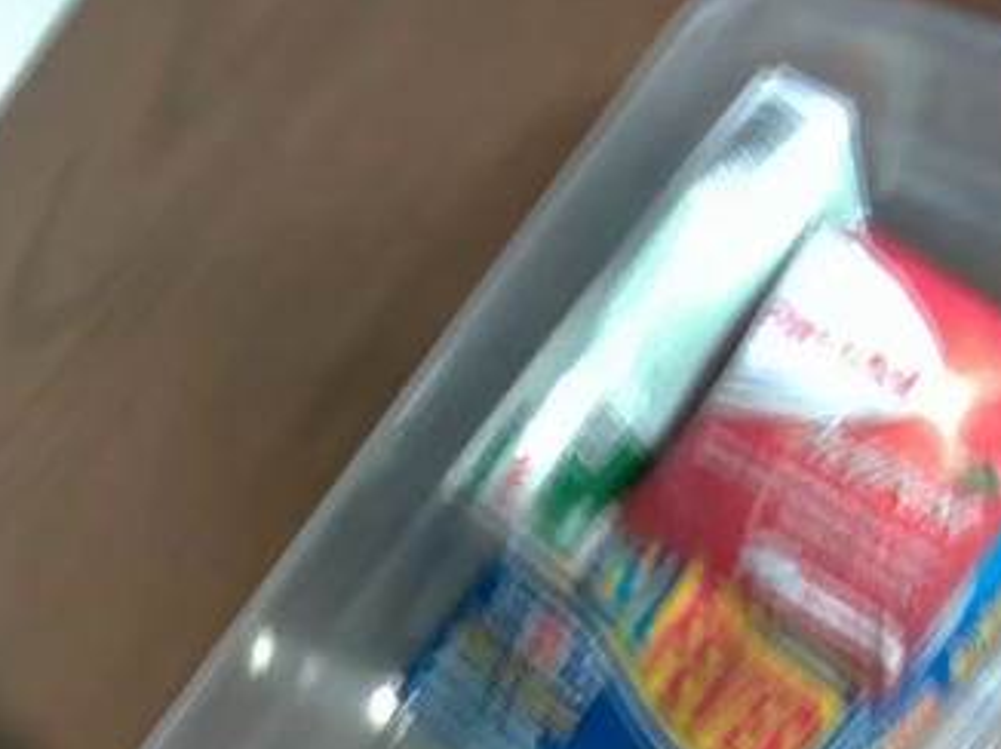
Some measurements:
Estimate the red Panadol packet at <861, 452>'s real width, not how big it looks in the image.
65 millimeters
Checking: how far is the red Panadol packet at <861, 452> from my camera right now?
212 millimeters
